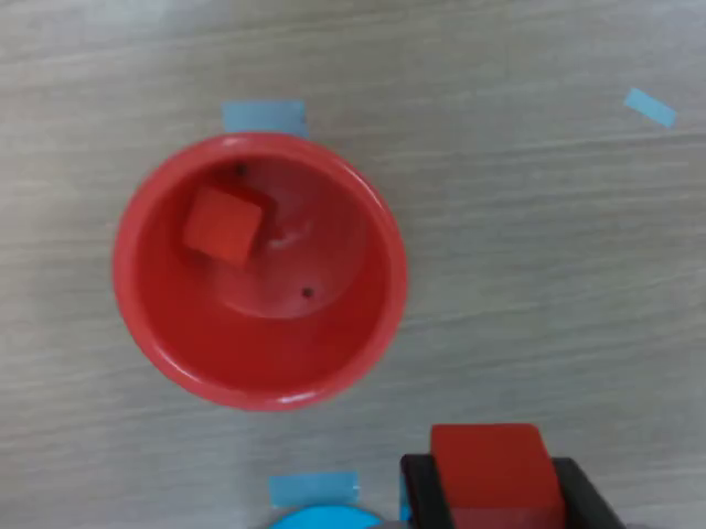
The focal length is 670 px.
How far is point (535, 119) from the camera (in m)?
0.282
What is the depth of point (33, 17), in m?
0.263
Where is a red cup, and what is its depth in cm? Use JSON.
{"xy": [260, 265], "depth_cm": 28.9}
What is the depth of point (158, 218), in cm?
22.4
